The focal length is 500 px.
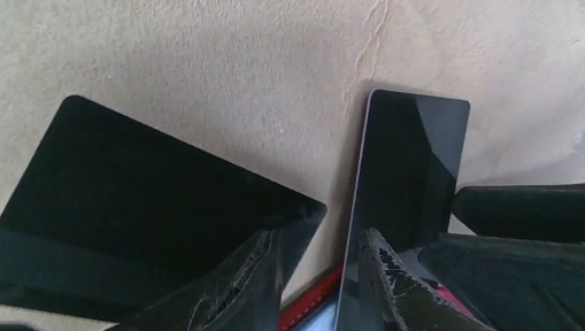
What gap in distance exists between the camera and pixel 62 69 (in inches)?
4.51

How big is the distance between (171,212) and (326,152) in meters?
0.05

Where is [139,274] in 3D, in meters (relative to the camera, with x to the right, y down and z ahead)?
(-0.041, 0.030, 0.140)

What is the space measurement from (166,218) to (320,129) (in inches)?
2.04

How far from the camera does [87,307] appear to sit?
0.14m

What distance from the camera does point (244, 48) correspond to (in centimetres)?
13.3

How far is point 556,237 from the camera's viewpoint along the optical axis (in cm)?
17.3

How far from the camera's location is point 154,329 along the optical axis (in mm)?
77

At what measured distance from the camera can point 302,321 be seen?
0.558ft

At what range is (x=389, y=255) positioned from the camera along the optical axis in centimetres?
11.7

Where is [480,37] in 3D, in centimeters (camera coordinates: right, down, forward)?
(6.9, -4.7, 17.4)

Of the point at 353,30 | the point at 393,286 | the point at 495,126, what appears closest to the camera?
the point at 393,286

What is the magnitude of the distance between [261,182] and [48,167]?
5.5 centimetres

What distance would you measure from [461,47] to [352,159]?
0.06 meters

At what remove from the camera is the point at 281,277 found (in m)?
0.14

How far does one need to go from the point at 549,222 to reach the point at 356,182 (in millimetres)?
75

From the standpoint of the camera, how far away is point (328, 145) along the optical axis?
0.514 ft

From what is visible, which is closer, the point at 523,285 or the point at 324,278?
the point at 523,285

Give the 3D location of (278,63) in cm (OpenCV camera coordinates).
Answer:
(-0.4, -2.8, 13.9)

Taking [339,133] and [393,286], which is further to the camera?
[339,133]

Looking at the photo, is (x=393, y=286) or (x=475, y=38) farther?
(x=475, y=38)

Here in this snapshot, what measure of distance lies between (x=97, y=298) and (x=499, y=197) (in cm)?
13.9

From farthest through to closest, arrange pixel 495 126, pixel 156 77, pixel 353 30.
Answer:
pixel 495 126
pixel 353 30
pixel 156 77
